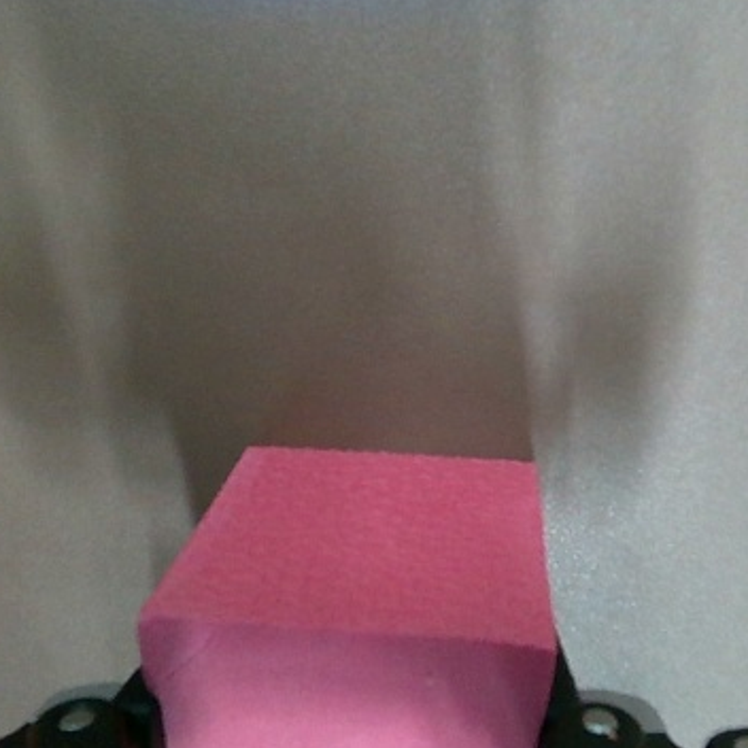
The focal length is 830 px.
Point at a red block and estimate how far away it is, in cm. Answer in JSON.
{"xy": [362, 617], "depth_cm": 11.5}
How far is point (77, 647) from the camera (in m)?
0.19
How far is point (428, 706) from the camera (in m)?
0.11
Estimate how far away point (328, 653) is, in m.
0.11
